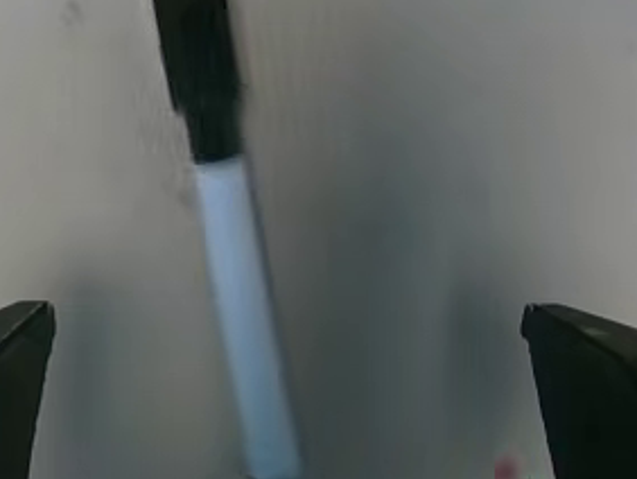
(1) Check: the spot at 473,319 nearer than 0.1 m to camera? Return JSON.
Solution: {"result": false}
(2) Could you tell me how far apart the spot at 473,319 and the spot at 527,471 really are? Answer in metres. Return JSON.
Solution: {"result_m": 0.042}
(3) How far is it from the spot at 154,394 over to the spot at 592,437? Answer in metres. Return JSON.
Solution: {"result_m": 0.094}
